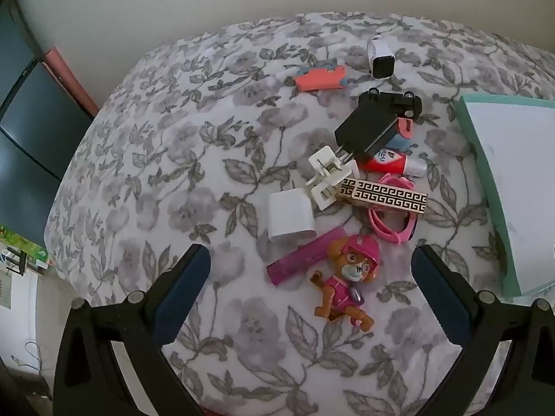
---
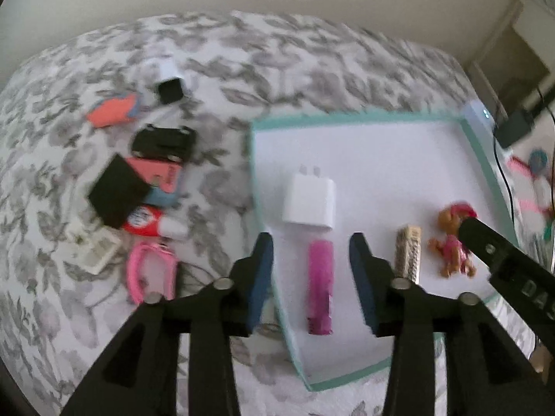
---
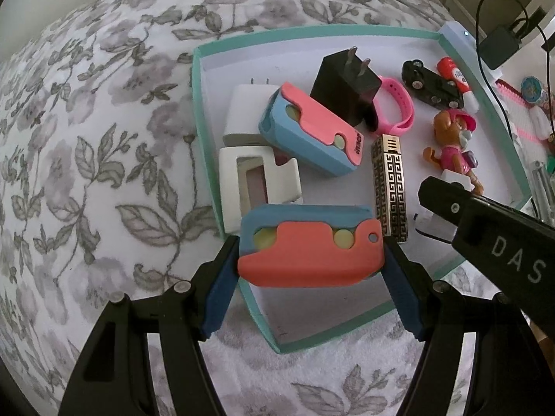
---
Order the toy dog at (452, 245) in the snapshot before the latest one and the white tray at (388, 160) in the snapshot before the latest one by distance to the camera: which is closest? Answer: the toy dog
